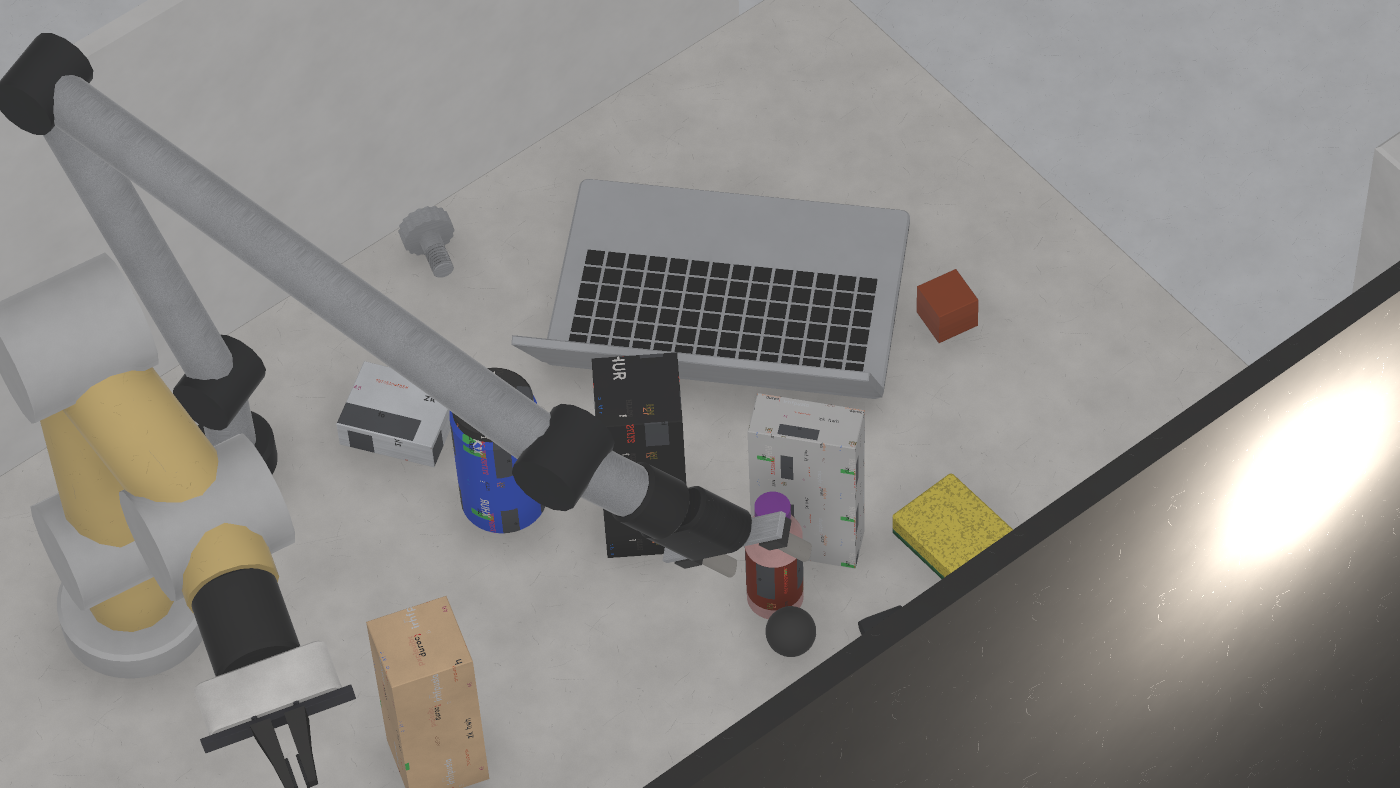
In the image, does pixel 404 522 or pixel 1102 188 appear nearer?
pixel 404 522

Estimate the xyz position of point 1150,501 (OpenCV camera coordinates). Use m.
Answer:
(0.322, 0.077, 3.021)

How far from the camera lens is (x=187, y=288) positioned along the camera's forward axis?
3520 mm

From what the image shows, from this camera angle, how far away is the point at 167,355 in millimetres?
3991

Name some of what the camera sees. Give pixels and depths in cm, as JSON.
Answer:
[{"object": "bolt", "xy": [429, 237], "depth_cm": 379.8}, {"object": "box", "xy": [393, 417], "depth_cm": 368.5}]

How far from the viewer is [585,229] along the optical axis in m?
3.825

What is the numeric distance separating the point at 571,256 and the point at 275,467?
0.337m

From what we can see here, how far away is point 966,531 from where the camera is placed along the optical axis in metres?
3.604

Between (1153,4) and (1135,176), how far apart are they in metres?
0.266

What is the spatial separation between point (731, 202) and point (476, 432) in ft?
1.407

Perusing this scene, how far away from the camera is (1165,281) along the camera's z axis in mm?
4854

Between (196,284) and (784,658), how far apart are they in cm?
73.7

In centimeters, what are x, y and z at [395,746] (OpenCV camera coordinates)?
(-25.0, 28.9, 347.3)

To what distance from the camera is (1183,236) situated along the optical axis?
16.046 ft

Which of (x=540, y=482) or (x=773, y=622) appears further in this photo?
(x=773, y=622)

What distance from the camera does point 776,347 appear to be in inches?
147.24

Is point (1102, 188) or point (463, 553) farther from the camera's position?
point (1102, 188)

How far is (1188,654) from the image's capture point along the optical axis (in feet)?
10.682
